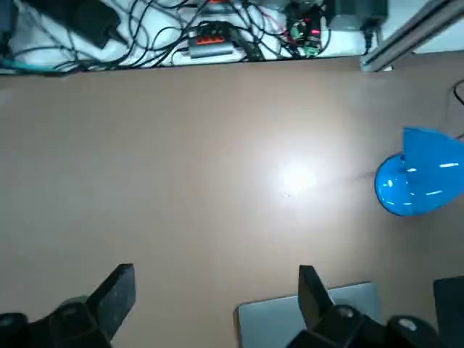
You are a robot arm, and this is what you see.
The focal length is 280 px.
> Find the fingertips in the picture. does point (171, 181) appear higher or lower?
higher
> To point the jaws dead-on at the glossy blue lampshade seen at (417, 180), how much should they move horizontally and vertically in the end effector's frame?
0.233 meters to the right, then 0.023 meters up
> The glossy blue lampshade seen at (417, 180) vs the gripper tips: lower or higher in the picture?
higher
